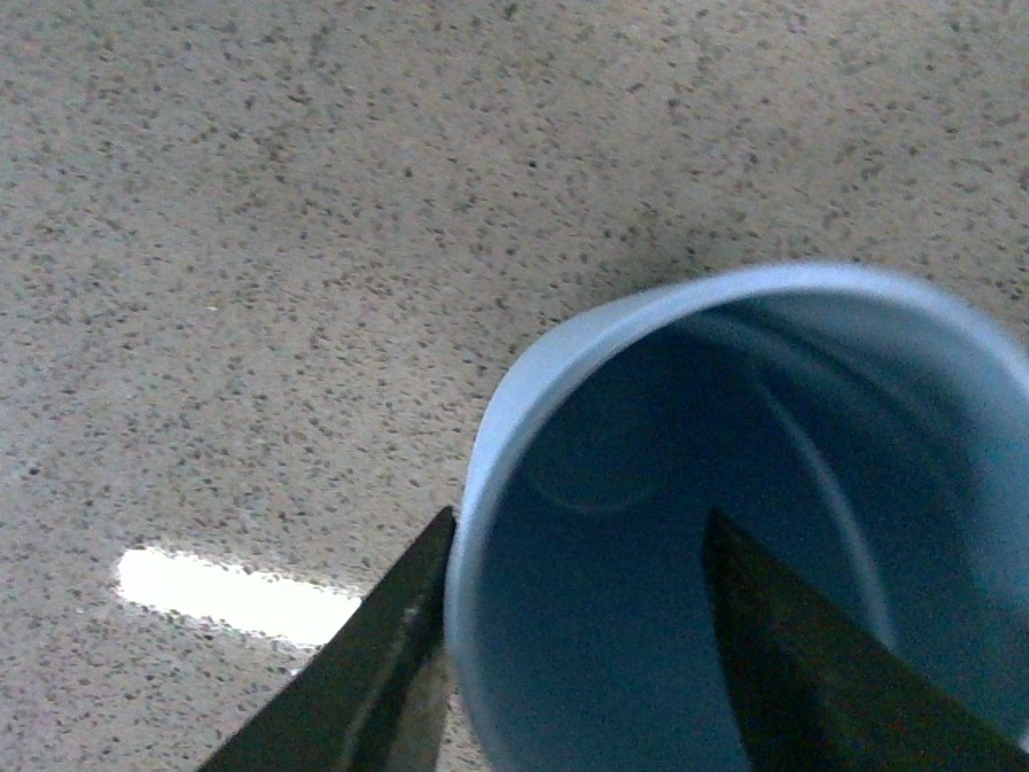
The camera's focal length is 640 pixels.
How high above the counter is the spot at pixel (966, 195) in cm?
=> about 0.0cm
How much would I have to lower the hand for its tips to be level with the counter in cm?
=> about 8.1cm
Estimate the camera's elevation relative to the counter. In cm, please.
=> about 18.1cm
